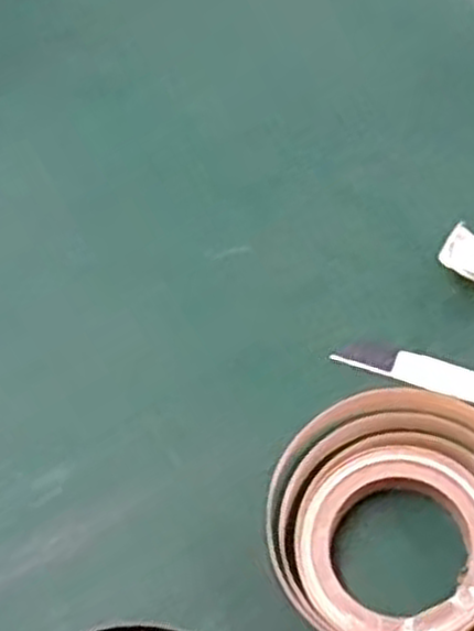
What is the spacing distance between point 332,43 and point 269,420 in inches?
12.21

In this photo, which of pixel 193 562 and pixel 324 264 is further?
pixel 324 264

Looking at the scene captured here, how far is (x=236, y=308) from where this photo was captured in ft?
1.878

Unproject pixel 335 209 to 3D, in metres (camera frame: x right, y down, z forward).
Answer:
(0.067, -0.072, 0.588)

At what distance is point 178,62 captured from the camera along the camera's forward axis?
69.5 cm

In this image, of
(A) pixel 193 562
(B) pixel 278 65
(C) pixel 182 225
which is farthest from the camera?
(B) pixel 278 65

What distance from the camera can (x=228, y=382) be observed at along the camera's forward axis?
21.79 inches

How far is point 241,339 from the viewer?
0.562 m

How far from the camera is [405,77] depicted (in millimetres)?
647

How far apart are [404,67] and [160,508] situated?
1.213 ft

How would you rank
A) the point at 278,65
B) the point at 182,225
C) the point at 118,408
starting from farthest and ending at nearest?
the point at 278,65 → the point at 182,225 → the point at 118,408

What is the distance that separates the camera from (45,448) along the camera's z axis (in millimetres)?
541

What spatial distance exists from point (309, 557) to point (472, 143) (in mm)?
313

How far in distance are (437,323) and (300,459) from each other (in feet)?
0.431

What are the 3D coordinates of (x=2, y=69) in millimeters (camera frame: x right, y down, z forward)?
(-179, -191, 709)

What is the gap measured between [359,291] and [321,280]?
2.6 centimetres

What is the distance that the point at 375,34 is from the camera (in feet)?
2.212

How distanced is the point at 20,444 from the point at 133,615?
12.5 cm

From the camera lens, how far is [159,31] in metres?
0.714

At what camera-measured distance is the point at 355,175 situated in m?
0.600

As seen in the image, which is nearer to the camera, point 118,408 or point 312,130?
point 118,408

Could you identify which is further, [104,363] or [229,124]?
[229,124]

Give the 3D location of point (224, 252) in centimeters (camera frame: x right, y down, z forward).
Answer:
(-0.7, -4.2, 59.2)
